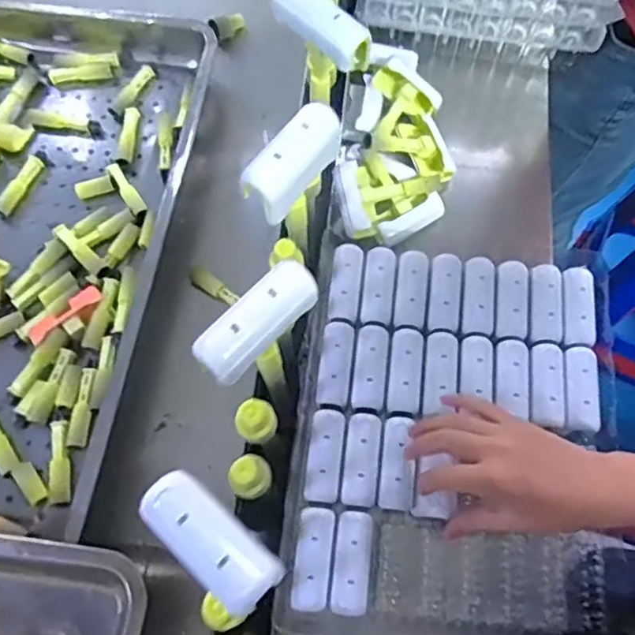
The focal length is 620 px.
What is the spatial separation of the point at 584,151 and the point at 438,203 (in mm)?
373

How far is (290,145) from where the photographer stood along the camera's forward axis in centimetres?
38.3

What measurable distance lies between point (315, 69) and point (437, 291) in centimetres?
23.2

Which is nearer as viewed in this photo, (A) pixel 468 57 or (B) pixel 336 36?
(B) pixel 336 36

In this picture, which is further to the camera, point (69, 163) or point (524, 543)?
point (69, 163)

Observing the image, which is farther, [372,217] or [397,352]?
[372,217]

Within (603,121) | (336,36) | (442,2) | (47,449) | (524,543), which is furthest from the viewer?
(603,121)

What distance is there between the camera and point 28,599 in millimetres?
489

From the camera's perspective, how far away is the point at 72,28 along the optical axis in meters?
0.750

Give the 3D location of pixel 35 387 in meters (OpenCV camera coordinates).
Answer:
(-0.259, 0.064, 0.595)

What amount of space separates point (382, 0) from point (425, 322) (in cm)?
37.7

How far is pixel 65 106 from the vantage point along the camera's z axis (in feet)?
2.368

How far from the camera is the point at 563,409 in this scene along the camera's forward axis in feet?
1.771

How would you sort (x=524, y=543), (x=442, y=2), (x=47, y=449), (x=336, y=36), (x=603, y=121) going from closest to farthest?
(x=336, y=36)
(x=524, y=543)
(x=47, y=449)
(x=442, y=2)
(x=603, y=121)

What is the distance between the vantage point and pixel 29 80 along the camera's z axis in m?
0.726

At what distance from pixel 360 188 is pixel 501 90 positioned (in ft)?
0.846

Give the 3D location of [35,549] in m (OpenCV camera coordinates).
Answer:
(-0.201, 0.166, 0.469)

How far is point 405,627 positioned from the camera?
52.1 cm

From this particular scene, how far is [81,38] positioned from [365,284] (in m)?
0.478

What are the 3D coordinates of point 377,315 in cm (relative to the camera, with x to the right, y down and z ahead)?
(5.8, -0.2, 58.4)

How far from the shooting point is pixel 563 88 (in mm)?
800

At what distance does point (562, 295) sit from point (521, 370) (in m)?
0.086

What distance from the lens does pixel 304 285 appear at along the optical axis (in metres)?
0.355
